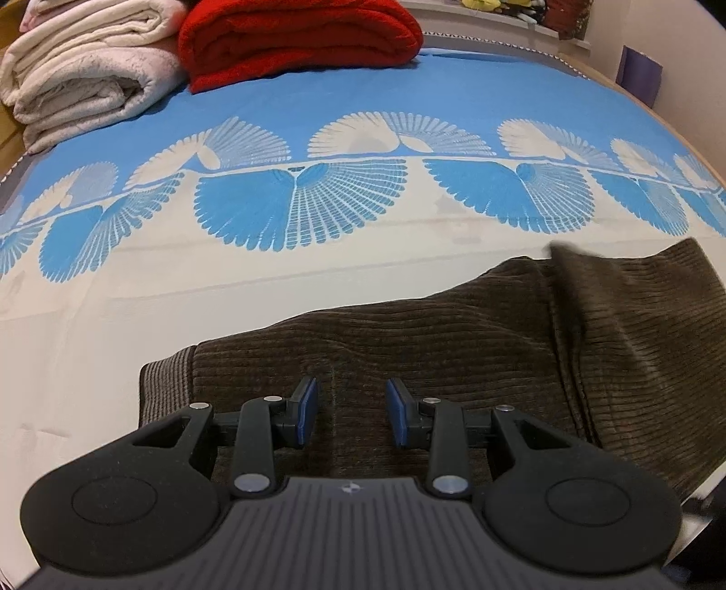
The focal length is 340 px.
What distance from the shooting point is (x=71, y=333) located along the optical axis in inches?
10.77

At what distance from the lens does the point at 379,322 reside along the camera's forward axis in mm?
238

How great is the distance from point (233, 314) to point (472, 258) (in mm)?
240

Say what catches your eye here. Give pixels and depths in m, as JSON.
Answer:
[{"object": "folded red blanket", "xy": [295, 36], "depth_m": 0.591}]

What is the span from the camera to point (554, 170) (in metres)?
0.44

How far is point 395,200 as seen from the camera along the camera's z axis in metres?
0.38

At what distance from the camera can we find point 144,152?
49.2 cm

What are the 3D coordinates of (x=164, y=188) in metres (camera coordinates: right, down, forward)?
(-0.273, -0.165, 0.411)

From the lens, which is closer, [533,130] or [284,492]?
[284,492]

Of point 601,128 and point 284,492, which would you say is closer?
point 284,492

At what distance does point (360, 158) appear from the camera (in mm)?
436

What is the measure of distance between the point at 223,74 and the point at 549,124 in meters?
0.76

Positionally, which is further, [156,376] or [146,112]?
[146,112]

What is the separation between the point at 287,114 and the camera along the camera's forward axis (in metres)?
0.53

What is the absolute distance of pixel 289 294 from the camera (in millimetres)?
302

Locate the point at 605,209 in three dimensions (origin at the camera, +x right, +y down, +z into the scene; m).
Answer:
(0.379, -0.142, 0.392)

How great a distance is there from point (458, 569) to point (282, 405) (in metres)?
0.08

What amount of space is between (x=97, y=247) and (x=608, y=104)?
1.34 meters
